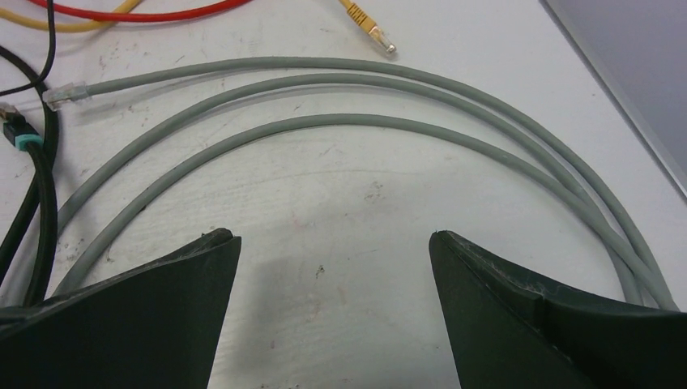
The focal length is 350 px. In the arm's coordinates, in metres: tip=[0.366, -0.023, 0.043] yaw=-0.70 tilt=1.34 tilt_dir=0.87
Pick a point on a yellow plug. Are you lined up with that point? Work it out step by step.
Yellow plug: pixel (364, 20)
Going straight down, the gripper lands at: (332, 263)
Offset right in the picture ≈ 0.018 m
Offset up in the picture ≈ 0.166 m
Picture right, in the arm's axes = (cos(yaw), sin(yaw)) = (cos(-0.70), sin(-0.70)) = (0.765, -0.644)
Picture up, in the arm's axes = (-sin(yaw), cos(yaw)) = (0.644, 0.765)
Move = offset right * picture right + offset up * picture up = 0.018 * (0.765, -0.644) + 0.166 * (0.644, 0.765) = (0.121, 0.115) m
New position = tip + move = (0.366, -0.023) + (0.121, 0.115) = (0.487, 0.092) m
Length of the move = sqrt(0.121^2 + 0.115^2) = 0.167 m
Lined up (within 0.02 m)? 0.167 >= 0.02, so no
